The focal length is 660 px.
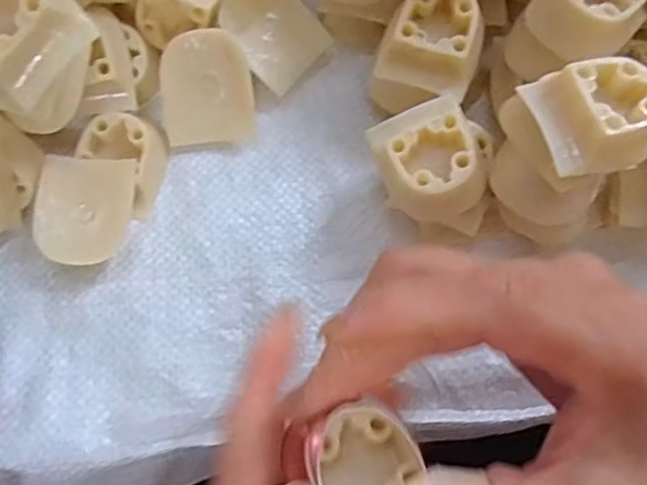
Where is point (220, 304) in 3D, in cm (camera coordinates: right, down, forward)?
(-4.3, 2.6, 27.4)

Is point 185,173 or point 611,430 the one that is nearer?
point 611,430

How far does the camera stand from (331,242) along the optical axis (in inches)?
11.35

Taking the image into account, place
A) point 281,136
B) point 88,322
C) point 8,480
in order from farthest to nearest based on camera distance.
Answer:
point 281,136, point 88,322, point 8,480

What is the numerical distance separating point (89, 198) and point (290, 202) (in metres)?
0.09

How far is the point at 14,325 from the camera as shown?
0.27m

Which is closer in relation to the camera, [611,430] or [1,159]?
[611,430]

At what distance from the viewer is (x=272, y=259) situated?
0.28m

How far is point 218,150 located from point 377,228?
0.08 metres

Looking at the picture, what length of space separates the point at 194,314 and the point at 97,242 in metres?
0.05

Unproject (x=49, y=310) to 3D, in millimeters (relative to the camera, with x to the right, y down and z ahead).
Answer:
(-114, 28, 269)

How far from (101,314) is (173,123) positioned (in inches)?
3.49

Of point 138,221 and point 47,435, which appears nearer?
point 47,435

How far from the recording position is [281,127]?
0.30m

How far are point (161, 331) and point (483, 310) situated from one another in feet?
0.53

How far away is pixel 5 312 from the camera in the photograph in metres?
0.27

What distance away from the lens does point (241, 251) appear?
11.08 inches

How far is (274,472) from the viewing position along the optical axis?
0.618ft

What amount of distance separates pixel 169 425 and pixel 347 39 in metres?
0.19

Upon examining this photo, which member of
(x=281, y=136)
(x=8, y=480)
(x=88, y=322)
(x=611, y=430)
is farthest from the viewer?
(x=281, y=136)

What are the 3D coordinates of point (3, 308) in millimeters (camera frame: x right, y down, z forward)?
(-134, 27, 268)

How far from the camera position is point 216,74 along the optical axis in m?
0.29

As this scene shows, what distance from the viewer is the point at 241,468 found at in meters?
0.19
